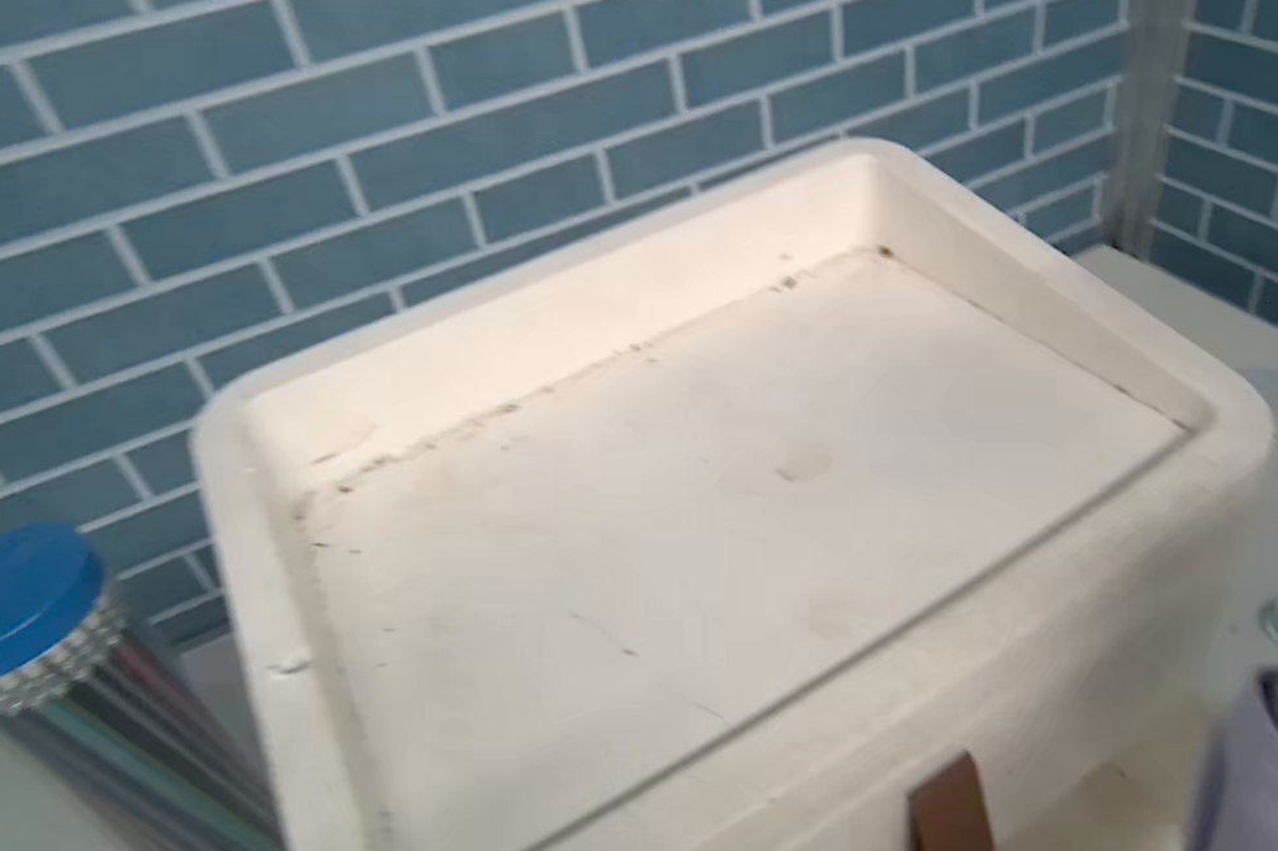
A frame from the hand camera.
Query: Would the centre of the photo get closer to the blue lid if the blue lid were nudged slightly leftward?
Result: no
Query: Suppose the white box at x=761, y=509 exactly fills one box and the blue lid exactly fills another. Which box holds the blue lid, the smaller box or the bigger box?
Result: the smaller box
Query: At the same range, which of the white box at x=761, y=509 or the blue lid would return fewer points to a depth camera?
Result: the blue lid
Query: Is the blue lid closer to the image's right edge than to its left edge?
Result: no
